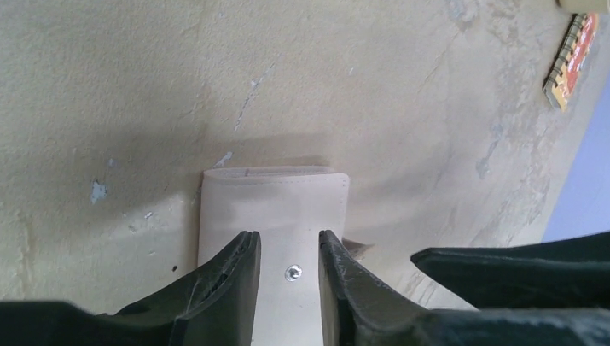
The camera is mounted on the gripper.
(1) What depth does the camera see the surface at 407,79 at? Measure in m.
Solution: 0.24 m
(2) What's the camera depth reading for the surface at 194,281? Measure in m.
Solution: 0.09 m
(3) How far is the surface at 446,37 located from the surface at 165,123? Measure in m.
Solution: 0.20 m
